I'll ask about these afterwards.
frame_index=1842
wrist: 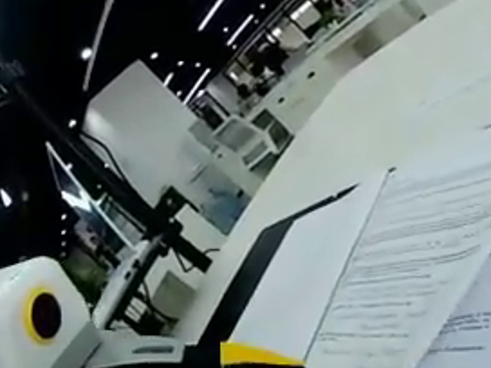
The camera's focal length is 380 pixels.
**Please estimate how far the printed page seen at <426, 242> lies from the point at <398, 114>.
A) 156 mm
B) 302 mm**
B)

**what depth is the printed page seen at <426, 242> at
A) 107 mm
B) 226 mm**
B)

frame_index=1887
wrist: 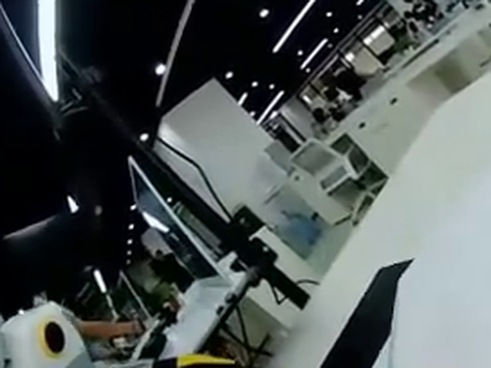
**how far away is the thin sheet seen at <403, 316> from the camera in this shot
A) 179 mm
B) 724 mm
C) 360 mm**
C)

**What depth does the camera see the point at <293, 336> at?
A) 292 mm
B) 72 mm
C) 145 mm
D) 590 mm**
D)

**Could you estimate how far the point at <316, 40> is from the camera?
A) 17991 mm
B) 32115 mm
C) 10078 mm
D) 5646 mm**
D)

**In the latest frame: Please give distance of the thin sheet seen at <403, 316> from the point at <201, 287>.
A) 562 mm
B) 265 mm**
A)

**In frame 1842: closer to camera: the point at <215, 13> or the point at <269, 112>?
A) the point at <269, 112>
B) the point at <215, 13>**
A)

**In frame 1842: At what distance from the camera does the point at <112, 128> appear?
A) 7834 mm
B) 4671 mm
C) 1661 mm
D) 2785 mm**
B)

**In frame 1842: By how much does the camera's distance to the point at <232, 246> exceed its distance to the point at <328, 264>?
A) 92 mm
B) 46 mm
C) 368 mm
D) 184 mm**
C)

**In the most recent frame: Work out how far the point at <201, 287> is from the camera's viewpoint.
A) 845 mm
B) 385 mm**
A)

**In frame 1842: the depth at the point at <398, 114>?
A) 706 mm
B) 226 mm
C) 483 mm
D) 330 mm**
C)

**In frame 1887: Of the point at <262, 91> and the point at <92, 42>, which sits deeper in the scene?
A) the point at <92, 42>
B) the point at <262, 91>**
B)

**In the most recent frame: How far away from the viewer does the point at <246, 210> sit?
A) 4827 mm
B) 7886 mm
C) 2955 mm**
A)

